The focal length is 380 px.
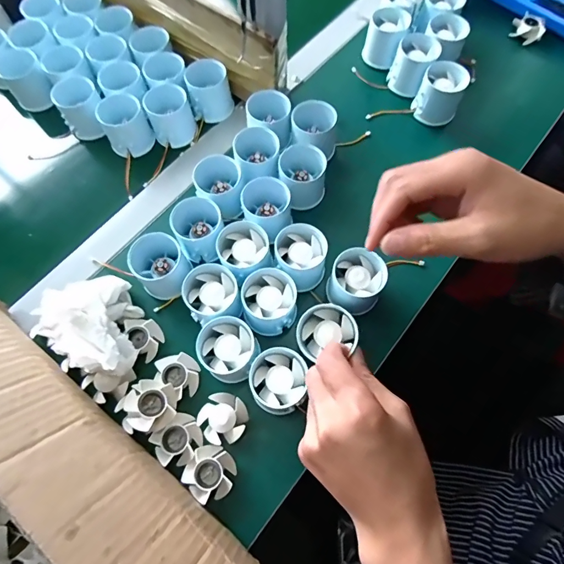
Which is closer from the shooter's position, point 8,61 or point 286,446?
point 286,446

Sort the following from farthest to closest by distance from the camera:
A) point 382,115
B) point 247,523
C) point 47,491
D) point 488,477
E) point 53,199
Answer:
1. point 53,199
2. point 382,115
3. point 488,477
4. point 247,523
5. point 47,491

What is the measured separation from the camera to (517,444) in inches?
19.08

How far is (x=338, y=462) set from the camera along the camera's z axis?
0.855 ft

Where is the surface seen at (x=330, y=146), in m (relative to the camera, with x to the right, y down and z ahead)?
(0.061, -0.171, 0.483)

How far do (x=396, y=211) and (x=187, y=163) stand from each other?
0.309 m

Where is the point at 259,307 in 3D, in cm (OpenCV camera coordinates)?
(-2.1, 2.4, 36.4)

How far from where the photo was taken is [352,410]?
253 mm

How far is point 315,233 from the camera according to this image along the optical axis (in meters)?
0.387

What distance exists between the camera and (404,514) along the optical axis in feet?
0.807

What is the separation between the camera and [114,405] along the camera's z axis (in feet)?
1.188

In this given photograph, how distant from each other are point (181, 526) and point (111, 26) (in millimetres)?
591

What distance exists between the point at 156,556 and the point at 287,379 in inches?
6.13

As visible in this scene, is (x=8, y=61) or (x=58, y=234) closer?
(x=8, y=61)

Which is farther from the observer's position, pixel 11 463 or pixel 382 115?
pixel 382 115

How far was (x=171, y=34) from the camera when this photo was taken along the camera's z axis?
19.96 inches

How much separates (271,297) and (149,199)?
0.211 meters

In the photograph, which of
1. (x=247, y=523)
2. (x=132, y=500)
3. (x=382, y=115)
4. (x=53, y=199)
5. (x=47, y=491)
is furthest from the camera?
(x=53, y=199)

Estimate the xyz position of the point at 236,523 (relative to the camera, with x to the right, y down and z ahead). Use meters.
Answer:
(-0.039, 0.208, 0.331)

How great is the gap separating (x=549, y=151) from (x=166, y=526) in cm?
73.9

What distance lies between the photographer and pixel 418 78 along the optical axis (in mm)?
488

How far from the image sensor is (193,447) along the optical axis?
13.57 inches

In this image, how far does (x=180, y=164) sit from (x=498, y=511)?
54.3 centimetres
